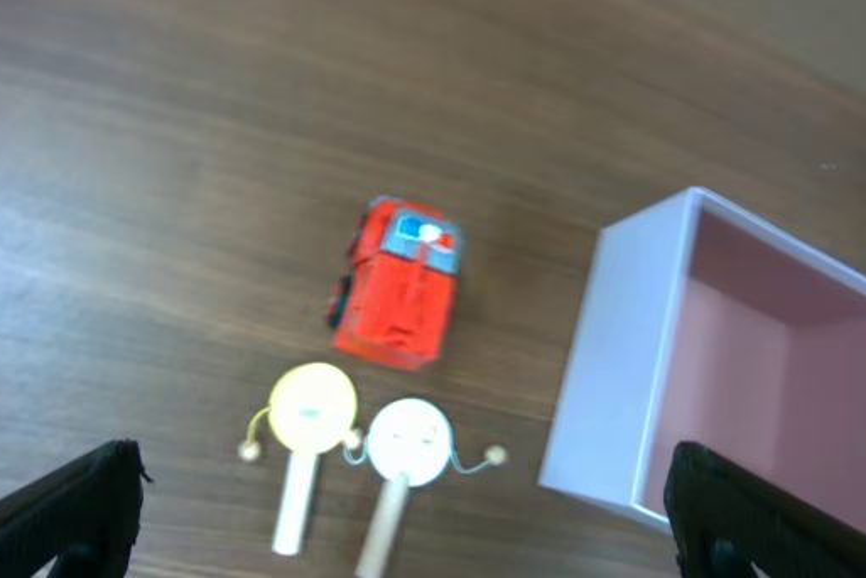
L/R offset to the red-orange toy fire truck at pixel [390, 305] from the tips? Answer in cm. Answer: It comes to 0.8 centimeters left.
Would moving the gripper 36 centimeters in its pointing direction leave it still before the red-orange toy fire truck at pixel [390, 305]? (yes/no) Answer: No.
